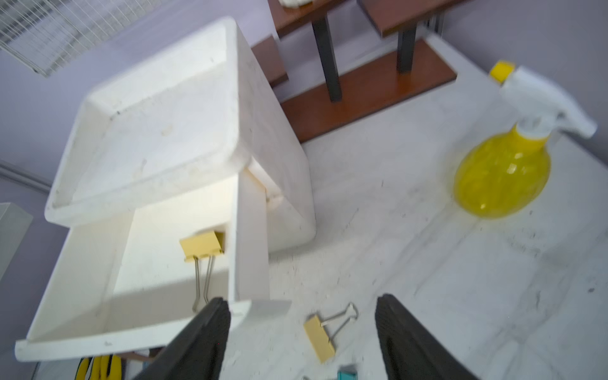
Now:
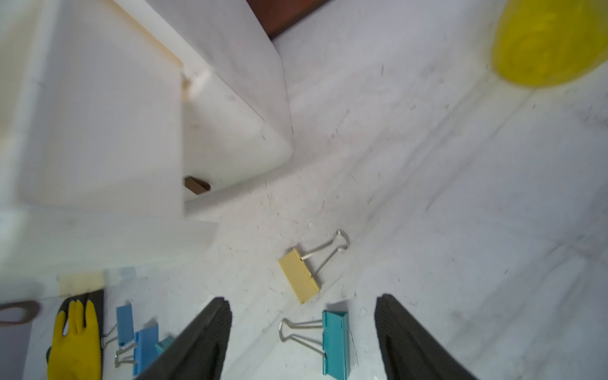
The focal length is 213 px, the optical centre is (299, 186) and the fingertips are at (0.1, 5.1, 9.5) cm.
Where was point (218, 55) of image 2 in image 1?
[284, 182]
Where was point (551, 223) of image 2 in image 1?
[495, 314]
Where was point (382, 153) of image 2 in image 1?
[383, 246]
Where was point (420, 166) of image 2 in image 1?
[409, 260]
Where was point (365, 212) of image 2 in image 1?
[370, 291]
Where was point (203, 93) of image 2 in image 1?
[277, 208]
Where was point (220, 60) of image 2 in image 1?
[286, 185]
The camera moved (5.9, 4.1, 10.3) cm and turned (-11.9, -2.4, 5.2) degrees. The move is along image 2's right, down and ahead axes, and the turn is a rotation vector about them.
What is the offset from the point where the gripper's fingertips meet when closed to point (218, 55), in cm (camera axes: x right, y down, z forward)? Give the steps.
In image 1: (284, 182)
Lens distortion: small, but non-square pixels can throw off triangulation
Depth by eye ≈ 18.3 cm
Right of the camera ≈ -7.0 cm
Down from the camera ≈ -10.5 cm
Offset = (right, down, depth) − fingertips = (-7.0, -10.5, 18.3) − (0.1, 5.1, 9.5) = (-7.1, -15.6, 8.8) cm
Between the fingers? no
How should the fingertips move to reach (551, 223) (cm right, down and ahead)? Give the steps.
In image 1: (495, 314)
Lens distortion: small
Corrected for the turn = (495, 314) rotated by (11.9, 2.4, -5.2) degrees = (502, 246)
Parallax in x = 502 − 551 = -49 px
Pixels from centre = 502 − 299 = 203 px
Depth = (focal length × move right − pixels from centre × move ahead) ÷ parallax = (213 × 5.9 − 203 × 10.3) ÷ (-49) = (1256.7 − 2090.9) ÷ (-49) = -834.2 ÷ (-49) = 17.0 cm
Right of the camera ≈ 20.2 cm
Down from the camera ≈ 2.8 cm
Offset = (right, down, depth) − fingertips = (20.2, 2.8, 17.0) − (0.1, 5.1, 9.5) = (20.1, -2.3, 7.5) cm
Between the fingers? no
